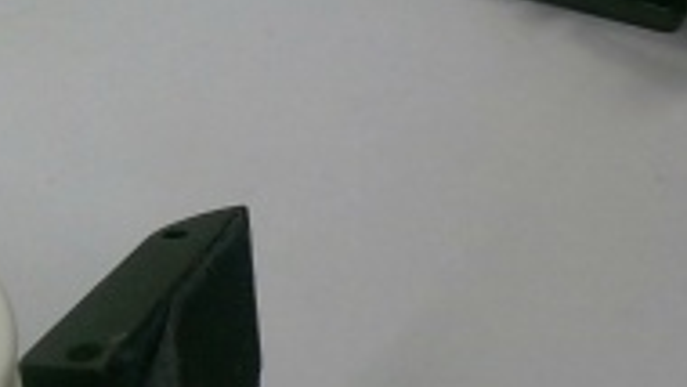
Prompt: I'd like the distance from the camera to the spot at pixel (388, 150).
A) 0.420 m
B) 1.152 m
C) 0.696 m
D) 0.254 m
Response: D

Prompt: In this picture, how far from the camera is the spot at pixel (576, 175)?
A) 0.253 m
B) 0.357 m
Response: A

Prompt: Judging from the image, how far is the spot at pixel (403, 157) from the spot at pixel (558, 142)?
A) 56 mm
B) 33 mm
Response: A

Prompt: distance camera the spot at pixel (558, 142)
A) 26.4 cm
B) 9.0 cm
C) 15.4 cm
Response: A

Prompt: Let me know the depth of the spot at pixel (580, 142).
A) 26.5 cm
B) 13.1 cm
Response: A

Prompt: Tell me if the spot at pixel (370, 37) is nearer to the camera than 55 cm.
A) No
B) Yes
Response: B

